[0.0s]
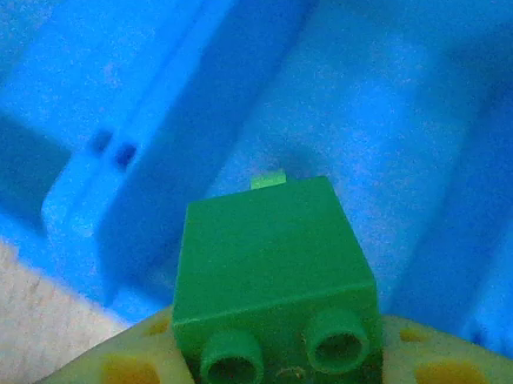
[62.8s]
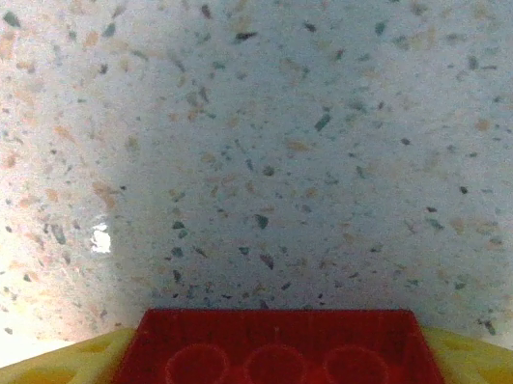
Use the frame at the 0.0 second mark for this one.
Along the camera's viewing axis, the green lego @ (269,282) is 7 centimeters out.
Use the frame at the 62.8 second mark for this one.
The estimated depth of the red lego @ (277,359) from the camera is 7 centimeters.
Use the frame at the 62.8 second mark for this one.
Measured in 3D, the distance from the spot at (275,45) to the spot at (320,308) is 6 centimeters.
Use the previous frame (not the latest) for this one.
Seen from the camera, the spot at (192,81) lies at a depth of 18 centimeters.
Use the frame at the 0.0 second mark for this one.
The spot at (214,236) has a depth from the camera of 9 centimeters.
